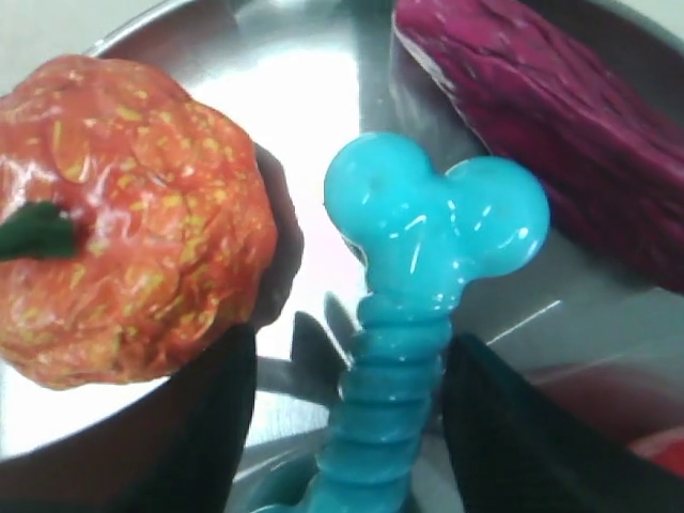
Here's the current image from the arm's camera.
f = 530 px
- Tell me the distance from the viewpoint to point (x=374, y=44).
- The camera is separated from point (x=374, y=44) by 15.5 centimeters.
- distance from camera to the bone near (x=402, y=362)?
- The distance from the camera to the bone near (x=402, y=362) is 12.6 centimeters.
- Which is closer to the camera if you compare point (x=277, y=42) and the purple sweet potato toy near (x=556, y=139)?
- Comparing point (x=277, y=42) and the purple sweet potato toy near (x=556, y=139), the smaller distance from the camera belongs to the purple sweet potato toy near (x=556, y=139).
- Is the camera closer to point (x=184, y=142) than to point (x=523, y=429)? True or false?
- false
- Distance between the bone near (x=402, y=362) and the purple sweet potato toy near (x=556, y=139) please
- The distance of the bone near (x=402, y=362) from the purple sweet potato toy near (x=556, y=139) is about 6.5 centimeters.
